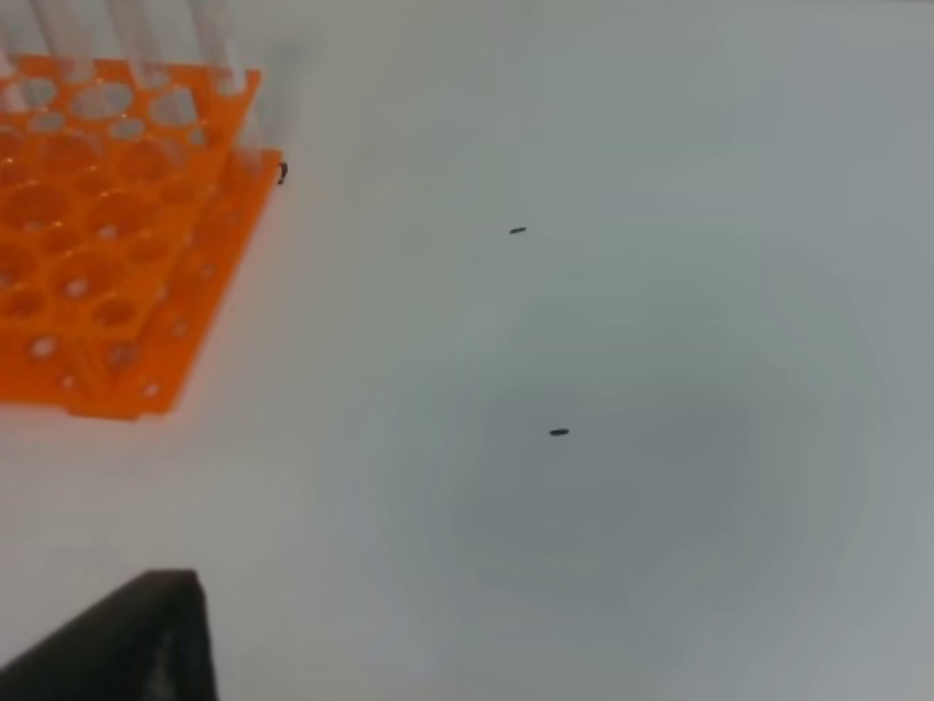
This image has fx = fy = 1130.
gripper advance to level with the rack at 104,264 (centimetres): 33.7
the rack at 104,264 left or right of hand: left
